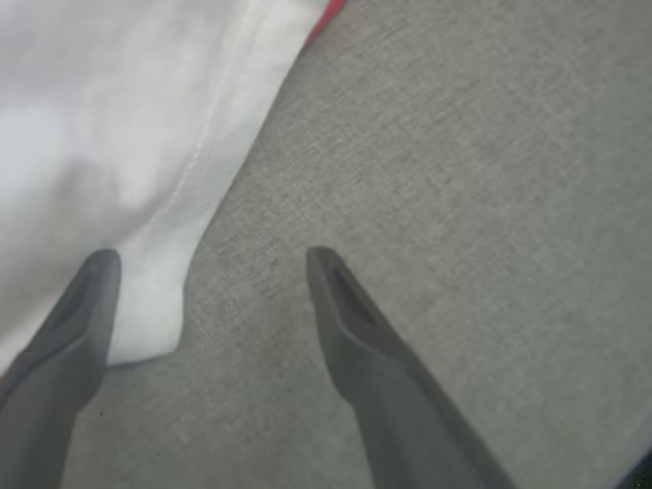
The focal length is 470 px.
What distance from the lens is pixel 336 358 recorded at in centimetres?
8.9

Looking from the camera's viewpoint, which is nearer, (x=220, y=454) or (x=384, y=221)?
(x=220, y=454)

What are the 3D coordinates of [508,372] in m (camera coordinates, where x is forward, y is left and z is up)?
(0.127, -0.044, -0.032)

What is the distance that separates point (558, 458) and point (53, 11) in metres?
0.148

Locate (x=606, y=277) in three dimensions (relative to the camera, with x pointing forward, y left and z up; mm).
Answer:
(142, -74, -9)

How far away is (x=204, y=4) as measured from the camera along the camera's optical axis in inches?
3.76

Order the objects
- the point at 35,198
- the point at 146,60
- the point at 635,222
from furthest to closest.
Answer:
the point at 635,222 > the point at 146,60 > the point at 35,198

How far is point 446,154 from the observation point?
0.463ft

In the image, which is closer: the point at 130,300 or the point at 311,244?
the point at 130,300

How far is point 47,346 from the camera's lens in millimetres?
64

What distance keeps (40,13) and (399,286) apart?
10.0 centimetres

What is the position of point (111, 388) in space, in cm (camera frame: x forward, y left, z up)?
(9.9, 4.8, -3.3)

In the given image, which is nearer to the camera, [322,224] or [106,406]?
[106,406]

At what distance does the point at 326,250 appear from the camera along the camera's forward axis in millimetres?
105

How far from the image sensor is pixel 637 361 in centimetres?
13.9

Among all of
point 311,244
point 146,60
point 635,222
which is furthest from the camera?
point 635,222

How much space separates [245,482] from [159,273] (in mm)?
50

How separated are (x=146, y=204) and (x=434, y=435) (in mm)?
67

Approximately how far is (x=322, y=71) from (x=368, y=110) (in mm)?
18

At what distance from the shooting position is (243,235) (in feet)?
0.387

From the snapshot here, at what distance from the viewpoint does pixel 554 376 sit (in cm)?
13.1

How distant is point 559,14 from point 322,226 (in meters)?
0.118

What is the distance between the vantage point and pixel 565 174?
150mm
